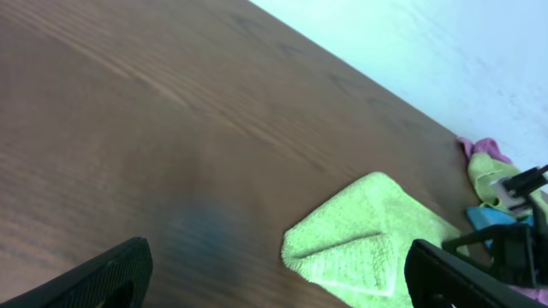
How far is the cloth located at (376,231) in front of your fingers, counting only the gripper's forward direction (centimetres)? Roughly is fine.
19 centimetres.
Right or left: which way to slide the gripper toward the cloth located at (376,231)?
Right.
